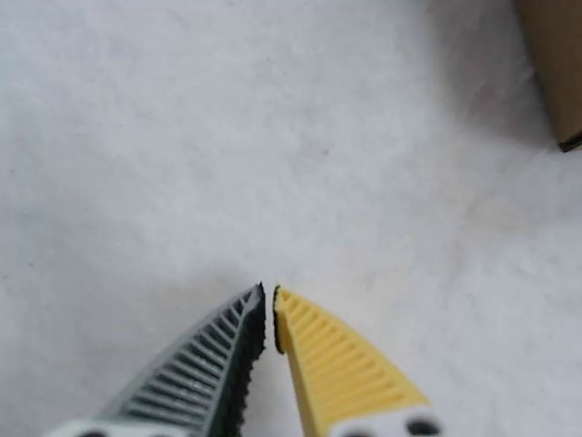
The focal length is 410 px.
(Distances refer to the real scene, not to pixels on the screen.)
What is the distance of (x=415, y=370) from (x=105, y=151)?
151mm

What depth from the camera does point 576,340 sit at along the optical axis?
0.15 meters

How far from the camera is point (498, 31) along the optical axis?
0.552 ft

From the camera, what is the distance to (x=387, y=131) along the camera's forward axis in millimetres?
165

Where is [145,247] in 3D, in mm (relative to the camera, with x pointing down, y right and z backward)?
(11, -58, -165)

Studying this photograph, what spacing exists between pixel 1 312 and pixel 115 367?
0.05 metres

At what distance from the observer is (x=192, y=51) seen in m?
0.17

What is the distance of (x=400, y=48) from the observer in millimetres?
169

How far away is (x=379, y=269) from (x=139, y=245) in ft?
0.31

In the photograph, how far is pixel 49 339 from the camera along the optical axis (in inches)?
6.38

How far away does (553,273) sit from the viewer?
155 millimetres

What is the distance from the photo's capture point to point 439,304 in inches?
6.11

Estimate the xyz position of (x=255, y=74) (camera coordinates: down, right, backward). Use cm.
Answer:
(-6.1, -1.5, -17.2)

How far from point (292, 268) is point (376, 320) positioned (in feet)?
0.12

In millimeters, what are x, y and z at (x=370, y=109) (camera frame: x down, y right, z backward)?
(-45, 32, -167)

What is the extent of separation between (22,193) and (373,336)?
0.502 ft

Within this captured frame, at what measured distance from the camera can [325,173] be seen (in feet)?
0.54

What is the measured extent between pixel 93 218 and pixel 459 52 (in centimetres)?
16.4
